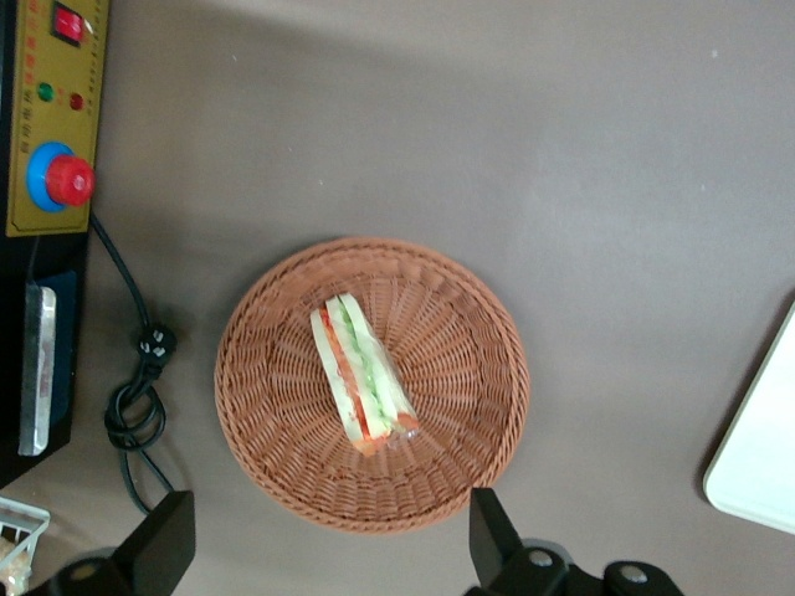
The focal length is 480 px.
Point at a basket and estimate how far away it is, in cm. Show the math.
Location: (466, 360)
Opposite edges: (219, 352), (524, 420)
Size in pixels = √((524 - 219)² + (420 - 352)²) = 312 px
Actual size ≈ 29.0 cm
Distance = focal length × actual size / size in pixels = 480 × 29.0 / 312 = 44.6 cm
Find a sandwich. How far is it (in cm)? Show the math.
Location: (363, 374)
Opposite edges: (329, 385), (387, 357)
Size in pixels = √((387 - 329)² + (385 - 357)²) = 64 px
Actual size ≈ 5.5 cm
Distance = focal length × actual size / size in pixels = 480 × 5.5 / 64 = 41.2 cm
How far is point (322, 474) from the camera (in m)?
0.495
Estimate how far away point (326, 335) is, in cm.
44.0
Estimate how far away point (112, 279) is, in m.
0.483
